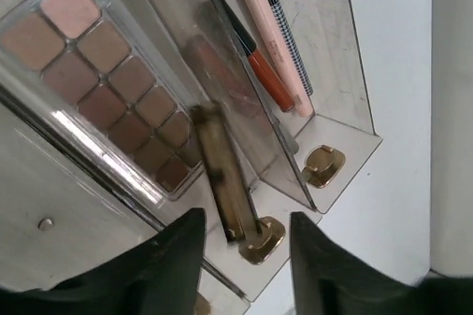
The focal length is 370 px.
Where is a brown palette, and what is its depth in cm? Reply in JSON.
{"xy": [64, 37], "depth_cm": 15.9}
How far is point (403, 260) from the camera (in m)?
0.74
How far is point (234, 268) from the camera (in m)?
0.26
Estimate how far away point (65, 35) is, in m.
0.16
